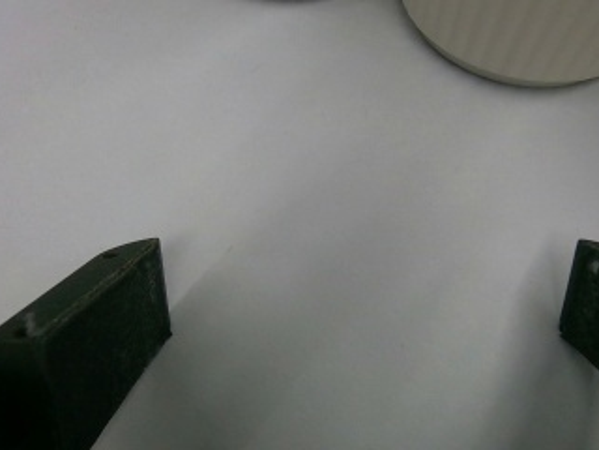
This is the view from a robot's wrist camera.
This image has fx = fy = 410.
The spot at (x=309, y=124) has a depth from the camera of 12 centimeters.
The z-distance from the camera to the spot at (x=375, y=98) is 13 centimeters.
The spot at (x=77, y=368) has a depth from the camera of 6 centimeters.
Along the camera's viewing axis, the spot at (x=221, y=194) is 11 centimeters out.
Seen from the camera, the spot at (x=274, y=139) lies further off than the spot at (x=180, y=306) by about 2 centimeters.
